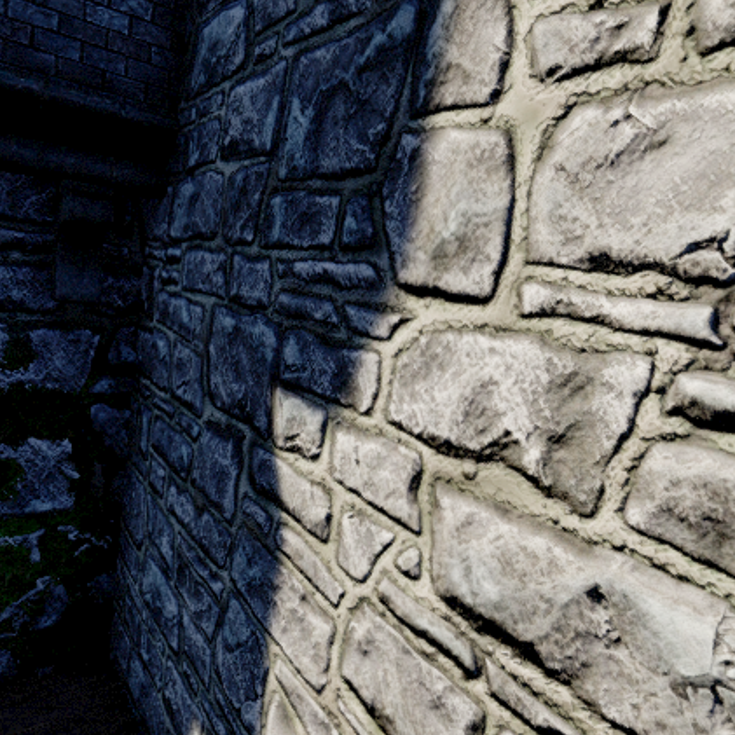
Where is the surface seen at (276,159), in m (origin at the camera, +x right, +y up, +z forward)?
(-0.45, 1.00, 2.68)

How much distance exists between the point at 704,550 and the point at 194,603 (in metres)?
2.95

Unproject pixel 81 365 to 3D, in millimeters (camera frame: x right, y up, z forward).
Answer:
(-2253, 14, 4171)

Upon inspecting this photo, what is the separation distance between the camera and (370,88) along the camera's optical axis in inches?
84.2

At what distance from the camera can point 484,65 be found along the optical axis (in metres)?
1.73

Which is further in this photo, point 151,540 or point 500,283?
point 151,540

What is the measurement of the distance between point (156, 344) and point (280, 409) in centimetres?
187

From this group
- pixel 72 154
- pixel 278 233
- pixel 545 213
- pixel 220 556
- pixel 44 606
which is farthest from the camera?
pixel 44 606

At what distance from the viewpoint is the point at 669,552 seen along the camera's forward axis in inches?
50.8

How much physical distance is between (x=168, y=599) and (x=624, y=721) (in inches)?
124

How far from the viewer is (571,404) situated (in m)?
1.48

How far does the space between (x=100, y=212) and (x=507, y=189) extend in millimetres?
3085

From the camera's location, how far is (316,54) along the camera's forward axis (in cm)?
243

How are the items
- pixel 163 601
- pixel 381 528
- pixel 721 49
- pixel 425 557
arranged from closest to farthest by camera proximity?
pixel 721 49, pixel 425 557, pixel 381 528, pixel 163 601

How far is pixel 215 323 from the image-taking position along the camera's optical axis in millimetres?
3190

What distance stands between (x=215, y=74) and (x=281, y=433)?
7.29 feet

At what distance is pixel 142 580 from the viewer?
13.6 ft

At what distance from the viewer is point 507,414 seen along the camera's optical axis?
1.62 meters

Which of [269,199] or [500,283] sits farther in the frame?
[269,199]

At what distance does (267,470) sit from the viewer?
267 cm

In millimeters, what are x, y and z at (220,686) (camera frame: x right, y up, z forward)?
(-829, -1787, 3020)

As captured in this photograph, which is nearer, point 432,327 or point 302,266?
point 432,327

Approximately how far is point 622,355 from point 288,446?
5.06ft
